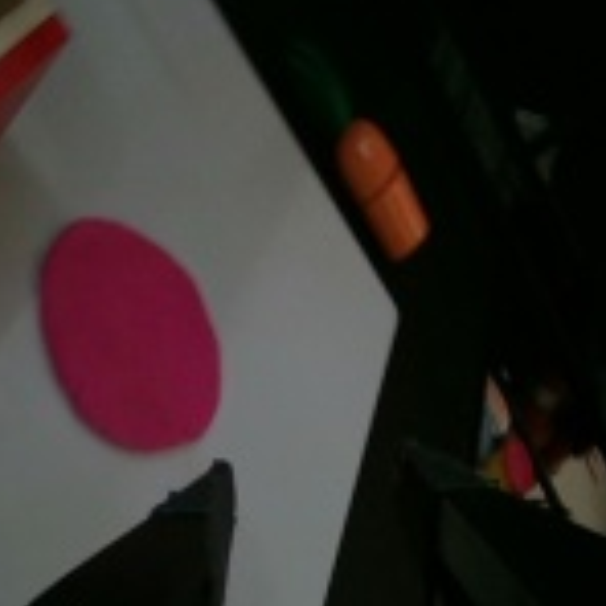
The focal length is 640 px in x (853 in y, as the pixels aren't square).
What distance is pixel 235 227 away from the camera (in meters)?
0.32

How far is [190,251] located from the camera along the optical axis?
289mm

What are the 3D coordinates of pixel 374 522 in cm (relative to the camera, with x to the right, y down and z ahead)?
(3.8, 8.6, 32.9)

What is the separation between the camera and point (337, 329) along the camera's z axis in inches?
14.01

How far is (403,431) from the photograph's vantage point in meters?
0.37

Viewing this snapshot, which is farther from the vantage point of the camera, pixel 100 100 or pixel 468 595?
pixel 100 100

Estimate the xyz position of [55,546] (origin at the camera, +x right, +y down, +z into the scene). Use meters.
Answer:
(-0.081, 0.059, 0.202)

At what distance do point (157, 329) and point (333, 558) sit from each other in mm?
118

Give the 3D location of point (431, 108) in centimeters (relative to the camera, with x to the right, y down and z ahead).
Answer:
(10.7, -12.0, 54.8)

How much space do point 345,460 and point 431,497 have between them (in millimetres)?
213

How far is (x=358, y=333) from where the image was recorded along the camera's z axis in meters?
0.37

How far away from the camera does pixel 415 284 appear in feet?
1.44

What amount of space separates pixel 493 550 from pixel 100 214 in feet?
0.68

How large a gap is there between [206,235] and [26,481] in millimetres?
127

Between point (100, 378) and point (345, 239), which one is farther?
point (345, 239)

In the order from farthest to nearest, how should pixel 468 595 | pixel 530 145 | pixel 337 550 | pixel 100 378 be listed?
pixel 530 145 > pixel 337 550 > pixel 100 378 > pixel 468 595

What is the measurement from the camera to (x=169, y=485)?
0.24 meters

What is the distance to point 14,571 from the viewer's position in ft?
0.62

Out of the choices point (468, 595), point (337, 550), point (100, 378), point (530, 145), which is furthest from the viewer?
point (530, 145)

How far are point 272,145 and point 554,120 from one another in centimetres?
41.1

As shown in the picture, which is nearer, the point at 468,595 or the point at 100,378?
the point at 468,595

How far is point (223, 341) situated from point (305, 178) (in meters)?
0.12

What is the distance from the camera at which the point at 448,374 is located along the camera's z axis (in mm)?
437
